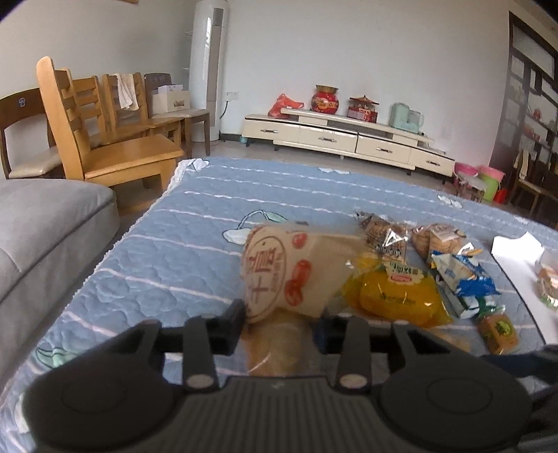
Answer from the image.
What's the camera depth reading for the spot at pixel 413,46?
1.758 meters
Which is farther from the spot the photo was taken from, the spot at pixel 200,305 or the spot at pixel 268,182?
the spot at pixel 268,182
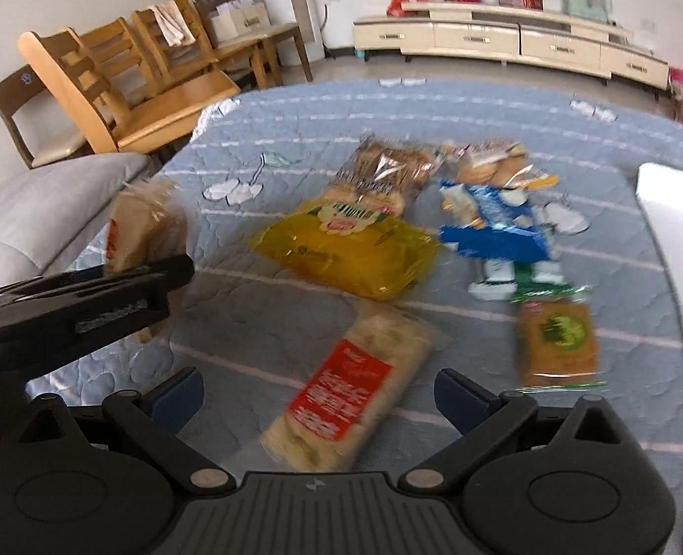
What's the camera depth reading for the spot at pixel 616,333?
0.153 meters
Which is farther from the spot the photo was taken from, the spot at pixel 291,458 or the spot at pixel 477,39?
the spot at pixel 477,39
